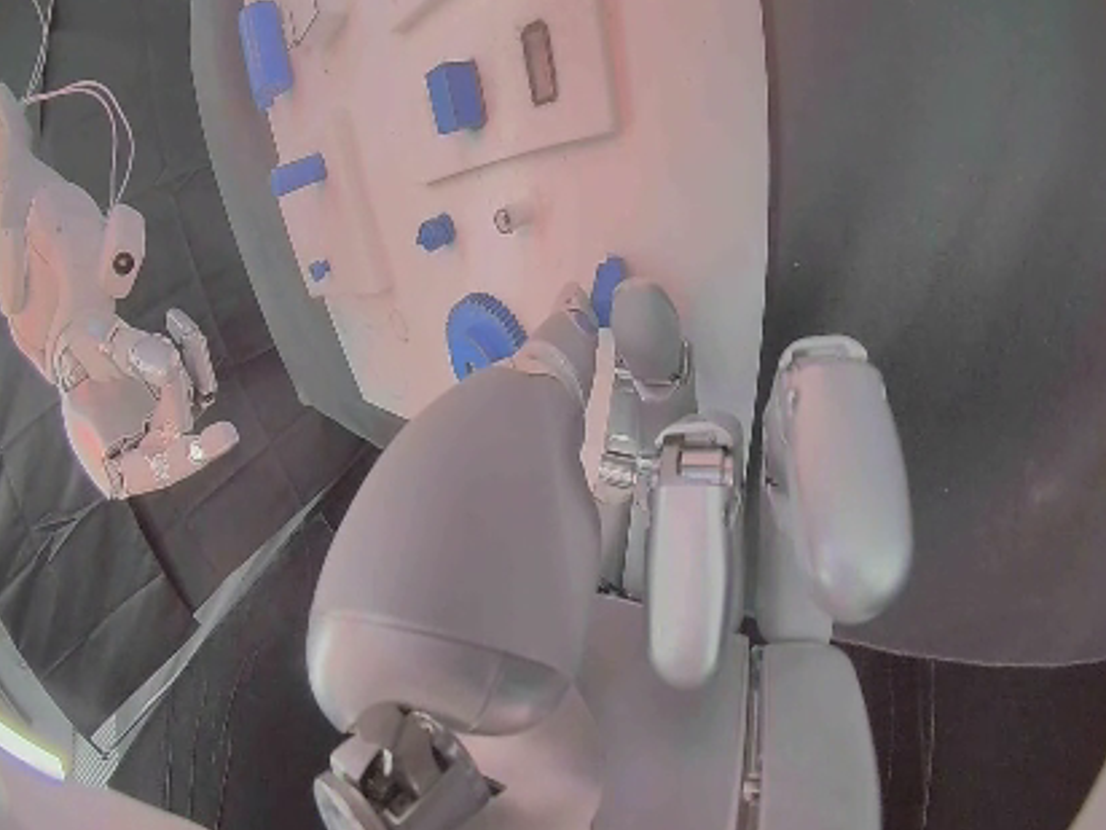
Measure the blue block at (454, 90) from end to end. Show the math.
Actual size ≈ 2.3 cm
Endpoints: (449, 62), (462, 128)
Size in pixels = sqrt((462 - 449)^2 + (128 - 62)^2) = 67 px
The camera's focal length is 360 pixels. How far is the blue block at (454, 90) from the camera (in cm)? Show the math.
Distance from the camera = focal length * actual size / size in pixels = 360 * 2.3 / 67 = 12.4 cm
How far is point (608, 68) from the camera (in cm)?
10.6
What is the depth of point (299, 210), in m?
0.261
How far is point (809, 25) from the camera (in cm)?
7.5
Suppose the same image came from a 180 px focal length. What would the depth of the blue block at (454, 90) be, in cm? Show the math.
Distance from the camera = focal length * actual size / size in pixels = 180 * 2.3 / 67 = 6.2 cm
